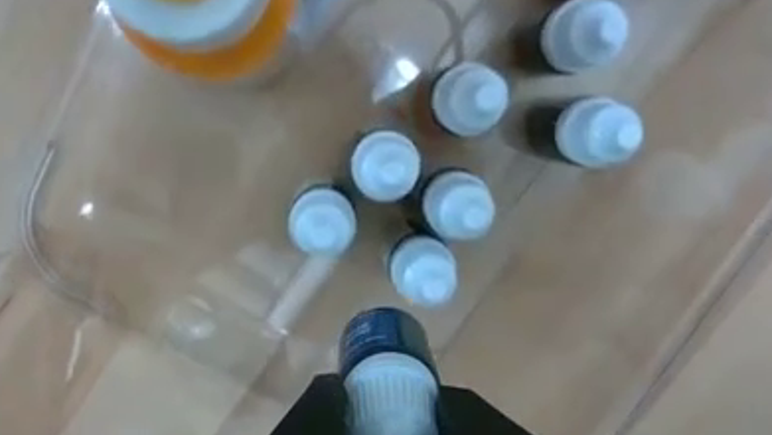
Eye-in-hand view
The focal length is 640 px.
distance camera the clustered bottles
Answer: I'd say 160 mm.
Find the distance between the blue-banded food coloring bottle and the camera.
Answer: That's 97 mm.
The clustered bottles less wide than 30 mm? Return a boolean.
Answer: true
